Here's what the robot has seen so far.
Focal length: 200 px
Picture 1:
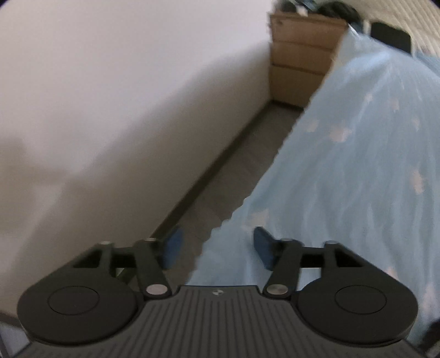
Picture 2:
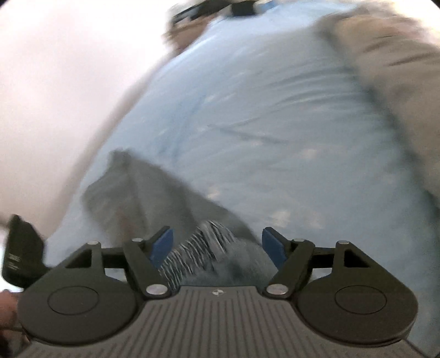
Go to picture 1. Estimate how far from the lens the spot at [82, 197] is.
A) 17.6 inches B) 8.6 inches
A
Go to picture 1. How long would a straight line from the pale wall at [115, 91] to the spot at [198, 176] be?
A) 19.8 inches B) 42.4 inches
A
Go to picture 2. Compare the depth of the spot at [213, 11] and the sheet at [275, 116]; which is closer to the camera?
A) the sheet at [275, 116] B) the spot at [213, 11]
A
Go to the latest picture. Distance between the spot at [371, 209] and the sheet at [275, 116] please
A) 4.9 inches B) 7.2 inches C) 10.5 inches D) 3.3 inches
C
